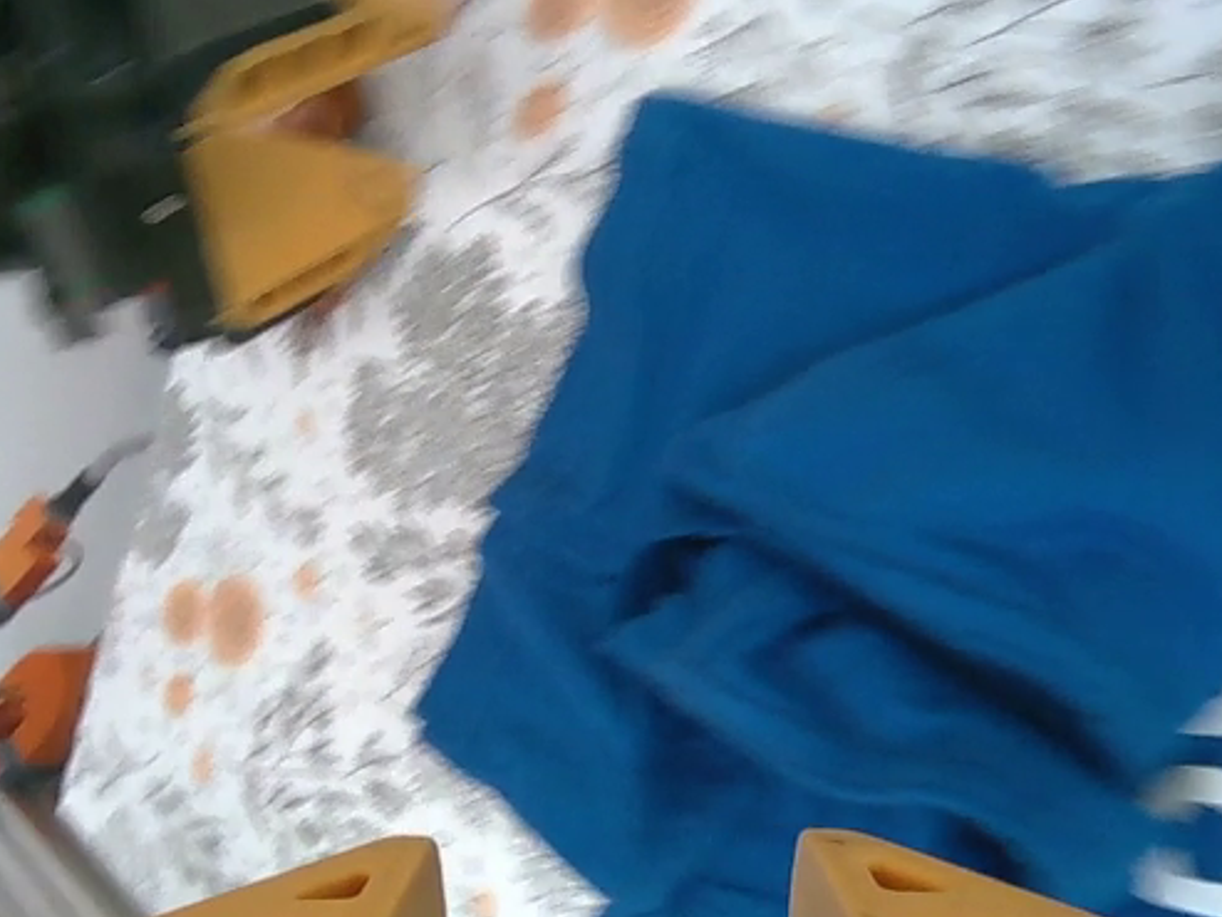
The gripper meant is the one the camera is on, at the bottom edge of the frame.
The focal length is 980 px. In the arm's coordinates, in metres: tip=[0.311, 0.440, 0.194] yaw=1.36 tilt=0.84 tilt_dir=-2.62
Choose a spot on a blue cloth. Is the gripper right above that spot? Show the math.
Blue cloth: pixel (903, 504)
Going straight down, the gripper lands at: (1000, 760)
Gap right in the image ≈ -0.017 m
Gap up in the image ≈ 0.054 m
Image right, in the arm's axes = (cos(yaw), sin(yaw)) = (cos(1.36), sin(1.36)) = (0.209, 0.978)
Image up, in the arm's axes = (-sin(yaw), cos(yaw)) = (-0.978, 0.209)
Move = gap right · image right + gap up · image up = -0.017 · (0.209, 0.978) + 0.054 · (-0.978, 0.209) = (-0.056, -0.005) m
Target = tip + move = (0.311, 0.440) + (-0.056, -0.005) = (0.255, 0.435) m
Distance to move = √((-0.056)² + (-0.005)²) = 0.056 m
Lined up (within 0.02 m)? 0.056 ≥ 0.02, so no
